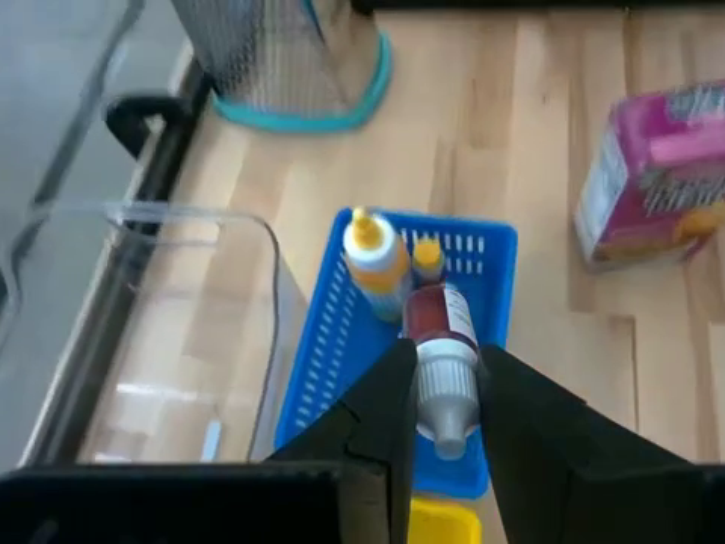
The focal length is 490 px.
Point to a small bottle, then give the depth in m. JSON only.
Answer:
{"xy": [443, 355], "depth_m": 0.105}

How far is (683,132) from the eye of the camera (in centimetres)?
21.4

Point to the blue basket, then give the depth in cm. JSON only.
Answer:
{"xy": [369, 340], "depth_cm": 33.3}

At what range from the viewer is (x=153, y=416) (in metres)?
0.345

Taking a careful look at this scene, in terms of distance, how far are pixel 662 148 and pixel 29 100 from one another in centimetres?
215.6

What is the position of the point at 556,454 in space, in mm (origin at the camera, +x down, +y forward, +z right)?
(23, 61, 25)

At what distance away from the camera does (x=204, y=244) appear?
1.297 feet

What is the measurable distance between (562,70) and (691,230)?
0.189 metres

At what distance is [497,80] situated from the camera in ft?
1.319

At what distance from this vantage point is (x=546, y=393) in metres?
0.077

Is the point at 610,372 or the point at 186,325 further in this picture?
the point at 186,325

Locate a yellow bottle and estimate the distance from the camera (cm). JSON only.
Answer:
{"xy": [370, 257], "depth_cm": 24.9}

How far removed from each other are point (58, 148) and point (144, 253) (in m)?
1.602

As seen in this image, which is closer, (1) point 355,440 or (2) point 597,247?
(1) point 355,440

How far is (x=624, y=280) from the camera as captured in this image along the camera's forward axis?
0.314 m

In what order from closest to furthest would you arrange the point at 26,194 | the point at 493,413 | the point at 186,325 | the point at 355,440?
1. the point at 355,440
2. the point at 493,413
3. the point at 186,325
4. the point at 26,194

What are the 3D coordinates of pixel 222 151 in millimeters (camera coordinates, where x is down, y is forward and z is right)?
(-103, 430, -119)

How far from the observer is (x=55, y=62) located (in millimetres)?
1886

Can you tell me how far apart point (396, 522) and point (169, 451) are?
0.305m

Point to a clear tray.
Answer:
(142,348)

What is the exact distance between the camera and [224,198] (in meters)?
0.410
